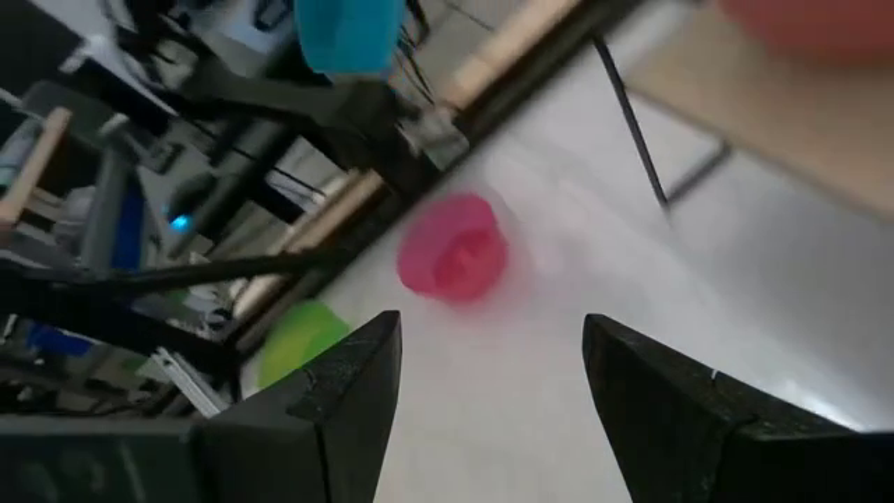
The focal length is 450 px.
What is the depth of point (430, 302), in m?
0.510
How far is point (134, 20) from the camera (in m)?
0.498
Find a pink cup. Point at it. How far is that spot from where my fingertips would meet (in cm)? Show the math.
Where the fingertips would meet: pixel (496, 328), depth ≈ 10.9 cm
Pink cup: pixel (454, 249), depth ≈ 51.2 cm
Ahead = object depth − fingertip depth = 51.2 − 10.9 = 40.3 cm
Right of the fingertips ≈ -0.8 cm
Down from the fingertips ≈ -2.2 cm
Straight-line distance = √(ahead² + right² + down²) = √(40.3² + (-0.8)² + (-2.2)²) = 40.4 cm
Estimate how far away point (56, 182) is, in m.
2.087
